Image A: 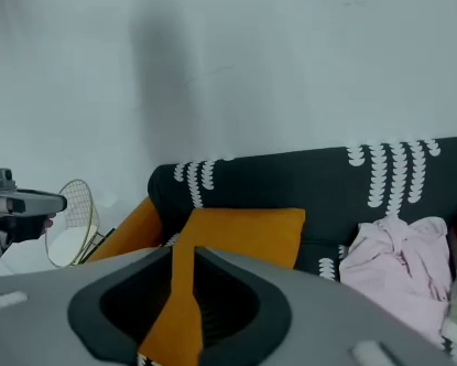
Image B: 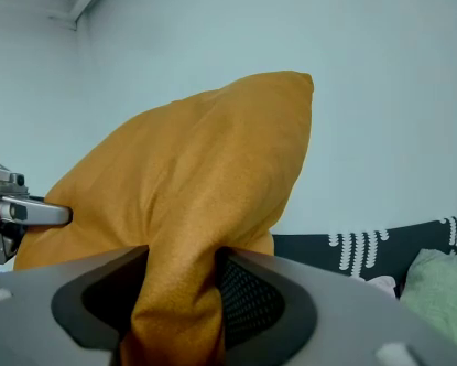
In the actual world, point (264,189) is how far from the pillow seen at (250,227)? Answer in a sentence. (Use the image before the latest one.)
Measured point to point, point (264,189) and the pillow seen at (250,227) are 14.9 centimetres apart.
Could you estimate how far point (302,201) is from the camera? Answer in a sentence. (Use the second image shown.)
The depth of point (302,201) is 96.4 centimetres.
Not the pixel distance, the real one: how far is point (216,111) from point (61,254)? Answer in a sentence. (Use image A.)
Point (61,254) lies at a distance from point (216,111) of about 137.3 centimetres.
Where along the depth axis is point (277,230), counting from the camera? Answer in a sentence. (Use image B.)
The estimated depth of point (277,230) from the camera is 106.1 centimetres.
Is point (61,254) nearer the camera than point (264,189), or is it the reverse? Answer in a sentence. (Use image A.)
Of point (61,254) and point (264,189), nearest the camera position is point (264,189).
